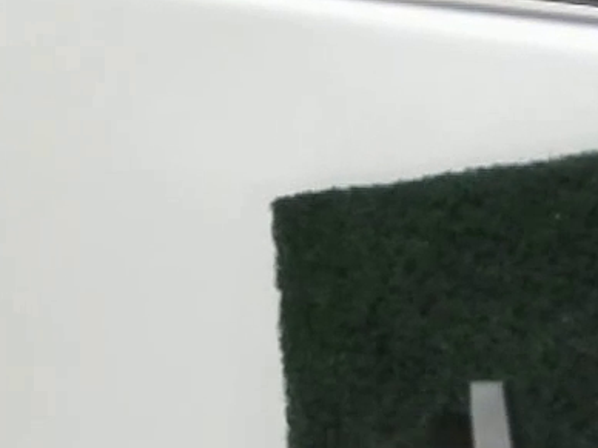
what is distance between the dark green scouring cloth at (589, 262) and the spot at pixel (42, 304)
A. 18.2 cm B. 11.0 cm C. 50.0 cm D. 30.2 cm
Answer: A
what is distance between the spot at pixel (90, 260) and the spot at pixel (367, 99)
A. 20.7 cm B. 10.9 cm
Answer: B
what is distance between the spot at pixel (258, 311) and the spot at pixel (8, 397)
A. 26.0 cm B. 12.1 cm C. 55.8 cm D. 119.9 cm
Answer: B
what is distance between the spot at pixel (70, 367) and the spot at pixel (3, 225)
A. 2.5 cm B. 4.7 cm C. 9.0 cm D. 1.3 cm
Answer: B
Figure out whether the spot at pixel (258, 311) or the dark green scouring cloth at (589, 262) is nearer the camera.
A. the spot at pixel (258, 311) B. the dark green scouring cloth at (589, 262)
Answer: B
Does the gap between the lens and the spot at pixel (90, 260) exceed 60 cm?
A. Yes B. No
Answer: B
